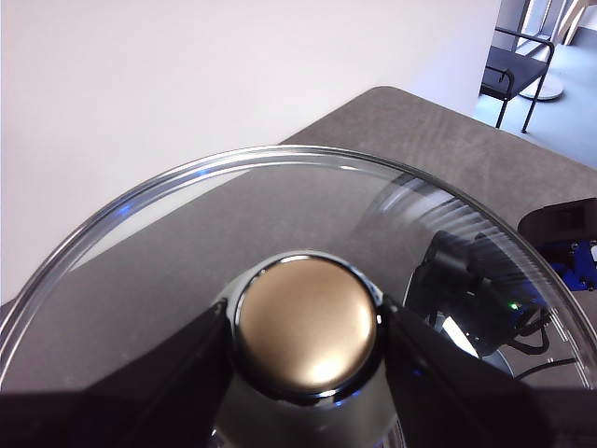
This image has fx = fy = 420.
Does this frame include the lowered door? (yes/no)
no
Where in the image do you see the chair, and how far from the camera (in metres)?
(x=522, y=70), 2.00 metres
